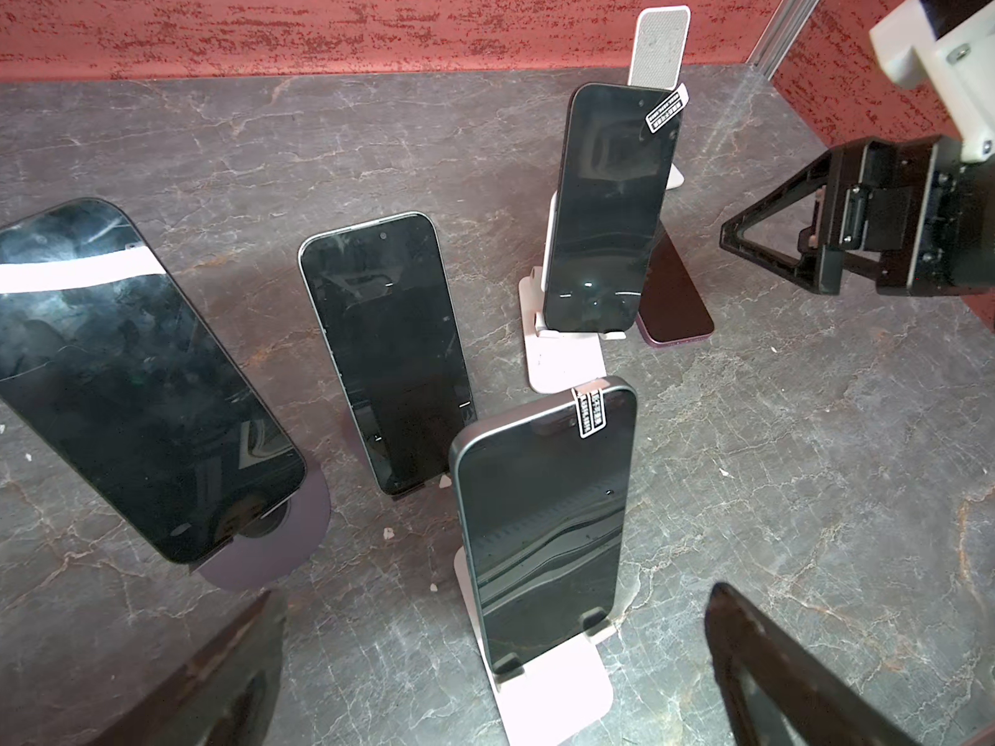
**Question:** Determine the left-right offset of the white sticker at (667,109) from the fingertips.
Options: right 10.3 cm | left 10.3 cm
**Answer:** right 10.3 cm

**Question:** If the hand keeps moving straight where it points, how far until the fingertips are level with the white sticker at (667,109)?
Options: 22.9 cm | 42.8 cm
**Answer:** 22.9 cm

